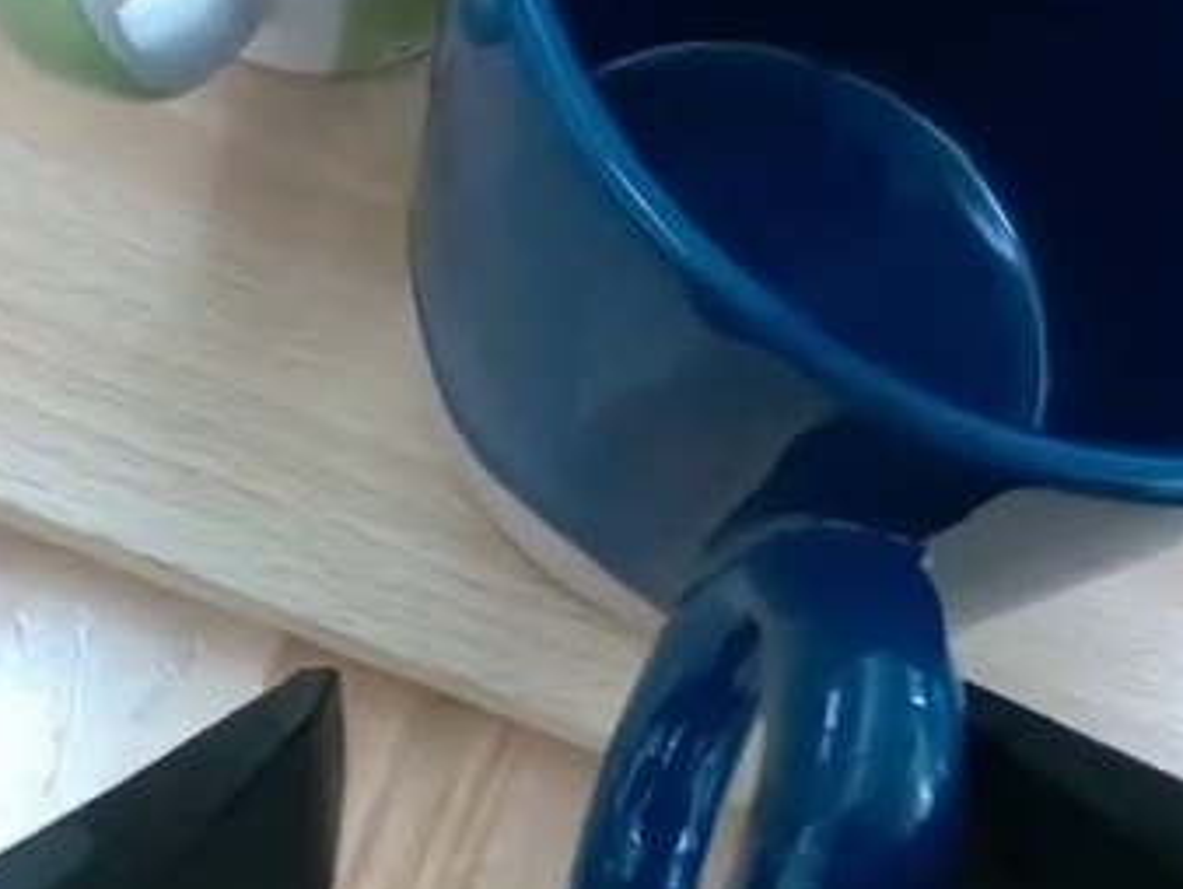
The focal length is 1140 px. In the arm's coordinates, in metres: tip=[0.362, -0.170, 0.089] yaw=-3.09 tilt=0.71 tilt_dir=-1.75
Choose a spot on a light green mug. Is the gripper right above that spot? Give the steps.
Light green mug: pixel (180, 8)
Spot straight below the gripper: (456, 801)
Offset right in the image ≈ -0.047 m
Offset up in the image ≈ 0.080 m
Image right, in the arm's axes = (cos(yaw), sin(yaw)) = (cos(-3.09), sin(-3.09)) = (-0.999, -0.052)
Image up, in the arm's axes = (-sin(yaw), cos(yaw)) = (0.052, -0.999)
Move = offset right * image right + offset up * image up = -0.047 * (-0.999, -0.052) + 0.080 * (0.052, -0.999) = (0.051, -0.077) m
Goal = tip + move = (0.362, -0.170) + (0.051, -0.077) = (0.413, -0.247) m
Distance to move = sqrt(0.051^2 + (-0.077)^2) = 0.092 m
Lined up (within 0.02 m)? 0.092 >= 0.02, so no
